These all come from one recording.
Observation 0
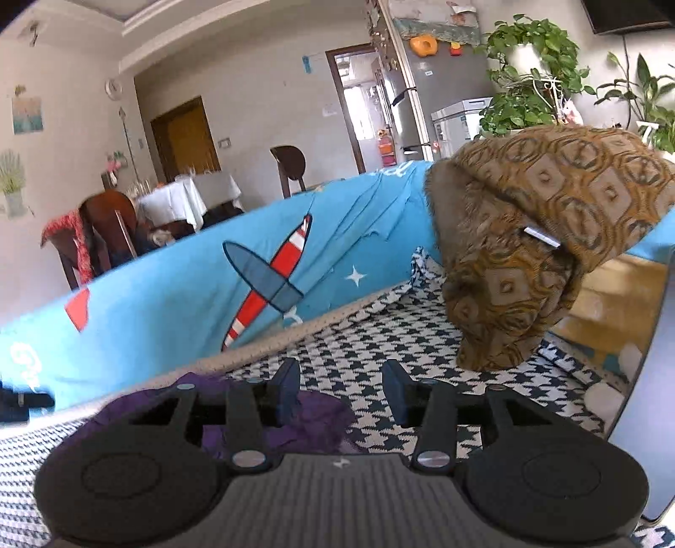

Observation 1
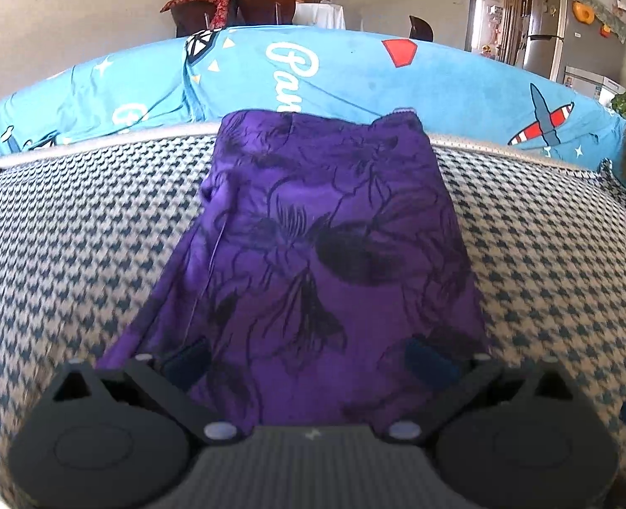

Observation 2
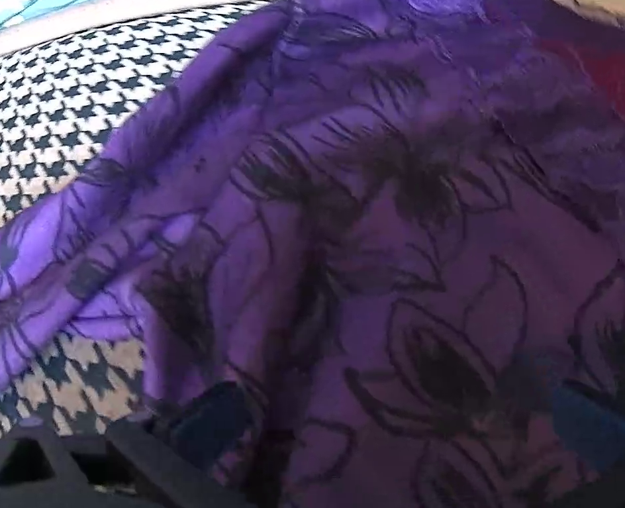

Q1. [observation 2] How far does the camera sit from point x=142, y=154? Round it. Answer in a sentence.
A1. The depth at point x=142, y=154 is 0.2 m.

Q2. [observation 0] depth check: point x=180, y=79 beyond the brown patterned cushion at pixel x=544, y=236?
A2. Yep.

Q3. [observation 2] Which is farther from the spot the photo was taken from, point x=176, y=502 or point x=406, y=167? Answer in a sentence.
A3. Between point x=176, y=502 and point x=406, y=167, the greater distance from the camera belongs to point x=406, y=167.

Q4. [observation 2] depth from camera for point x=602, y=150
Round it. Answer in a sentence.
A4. The estimated depth of point x=602, y=150 from the camera is 0.2 m.

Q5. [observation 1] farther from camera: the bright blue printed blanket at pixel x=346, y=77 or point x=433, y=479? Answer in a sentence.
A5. Checking the bright blue printed blanket at pixel x=346, y=77 against point x=433, y=479, the farther from the camera turns out to be the bright blue printed blanket at pixel x=346, y=77.

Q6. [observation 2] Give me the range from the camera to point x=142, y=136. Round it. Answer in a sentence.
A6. The picture puts point x=142, y=136 at a depth of 0.2 m.

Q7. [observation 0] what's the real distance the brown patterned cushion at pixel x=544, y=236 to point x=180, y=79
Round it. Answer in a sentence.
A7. Point x=180, y=79 lies at a distance from the brown patterned cushion at pixel x=544, y=236 of about 4.7 m.

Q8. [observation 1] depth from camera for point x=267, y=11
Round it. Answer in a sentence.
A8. Seen from the camera, point x=267, y=11 lies at a depth of 1.1 m.

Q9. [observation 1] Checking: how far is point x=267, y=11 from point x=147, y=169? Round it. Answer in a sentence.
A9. The direct distance between point x=267, y=11 and point x=147, y=169 works out to 1.3 m.

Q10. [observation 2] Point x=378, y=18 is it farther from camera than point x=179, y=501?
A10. Yep.

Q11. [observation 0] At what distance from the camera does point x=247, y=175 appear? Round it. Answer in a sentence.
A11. Point x=247, y=175 sits 3.7 m from the camera.

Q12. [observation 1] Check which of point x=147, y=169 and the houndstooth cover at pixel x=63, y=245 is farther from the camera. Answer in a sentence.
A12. Given point x=147, y=169 and the houndstooth cover at pixel x=63, y=245, the farther one from the lens is point x=147, y=169.

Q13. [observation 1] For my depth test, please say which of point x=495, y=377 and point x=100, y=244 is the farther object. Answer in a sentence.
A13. Looking at point x=495, y=377 and point x=100, y=244, the one further back is point x=100, y=244.

